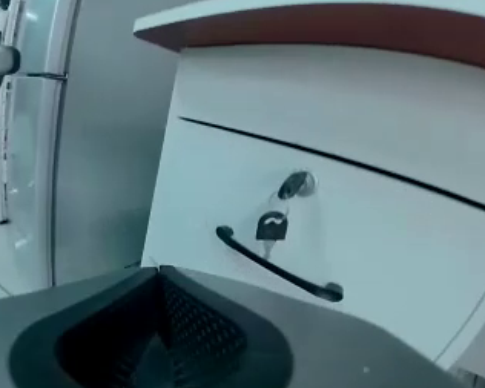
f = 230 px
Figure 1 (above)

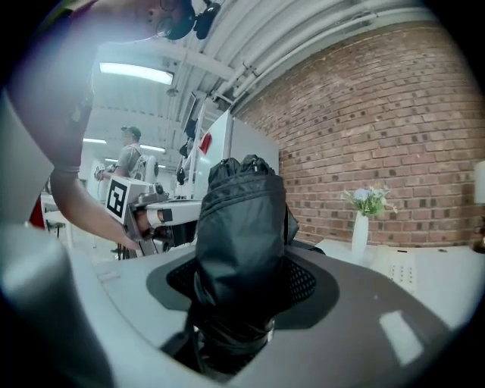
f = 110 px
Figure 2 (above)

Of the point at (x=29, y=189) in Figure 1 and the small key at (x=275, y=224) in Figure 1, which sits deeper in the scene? The point at (x=29, y=189) in Figure 1, by depth.
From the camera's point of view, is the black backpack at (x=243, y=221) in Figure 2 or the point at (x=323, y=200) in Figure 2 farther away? The point at (x=323, y=200) in Figure 2 is more distant.
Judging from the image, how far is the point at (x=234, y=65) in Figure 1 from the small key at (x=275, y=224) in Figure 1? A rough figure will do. Looks like 0.15 m.
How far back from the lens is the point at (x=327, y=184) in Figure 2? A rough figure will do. Close to 0.67 m.
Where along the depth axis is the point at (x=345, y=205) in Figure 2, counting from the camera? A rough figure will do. Close to 0.57 m.
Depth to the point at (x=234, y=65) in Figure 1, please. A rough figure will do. Around 0.20 m.
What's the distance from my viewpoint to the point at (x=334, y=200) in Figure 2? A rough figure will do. Its depth is about 0.63 m.
